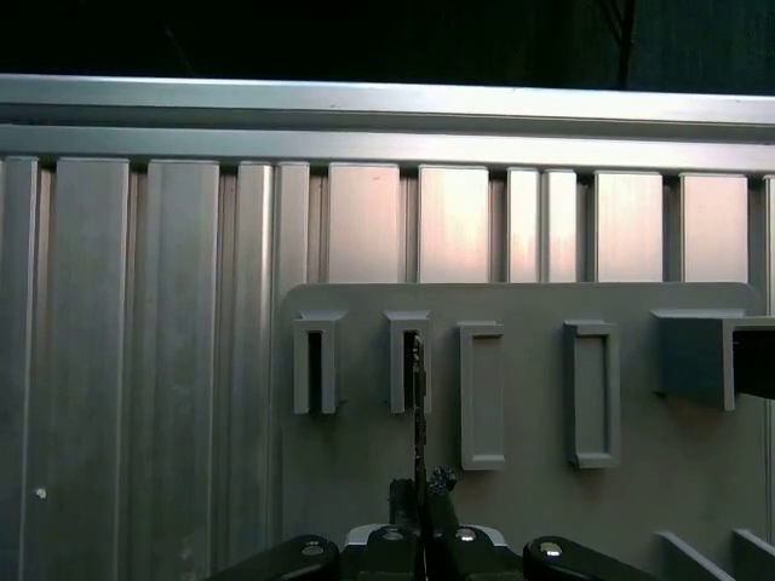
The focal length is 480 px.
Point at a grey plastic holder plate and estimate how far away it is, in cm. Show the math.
Position in the image: (684, 475)
Endpoints: (276, 427), (764, 427)
Size in the image = 764 - 276 = 488 px
Actual size ≈ 21.1 cm
Distance from the camera = focal length · actual size / size in the image = 480 · 21.1 / 488 = 20.8 cm
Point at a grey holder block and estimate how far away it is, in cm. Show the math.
Position in the image: (593, 396)
Endpoints: (592, 321), (592, 467)
Size in the image = 467 - 321 = 146 px
Actual size ≈ 5.9 cm
Distance from the camera = focal length · actual size / size in the image = 480 · 5.9 / 146 = 19.4 cm
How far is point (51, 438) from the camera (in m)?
0.202
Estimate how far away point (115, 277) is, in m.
0.206
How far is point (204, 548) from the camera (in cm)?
20.3
